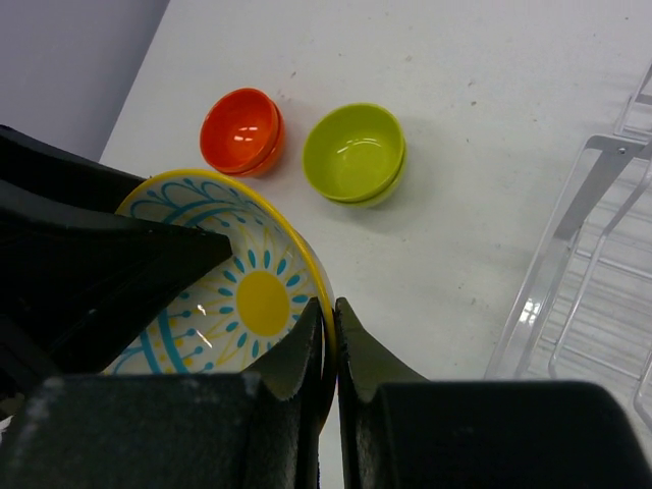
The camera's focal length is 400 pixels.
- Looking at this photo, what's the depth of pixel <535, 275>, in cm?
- 40.5 centimetres
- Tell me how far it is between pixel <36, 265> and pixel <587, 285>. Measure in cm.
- 42.8 centimetres
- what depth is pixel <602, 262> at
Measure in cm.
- 38.7 centimetres
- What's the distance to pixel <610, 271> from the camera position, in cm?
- 38.5 centimetres
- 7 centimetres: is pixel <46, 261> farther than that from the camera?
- Yep
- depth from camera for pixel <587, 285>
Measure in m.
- 0.384 metres
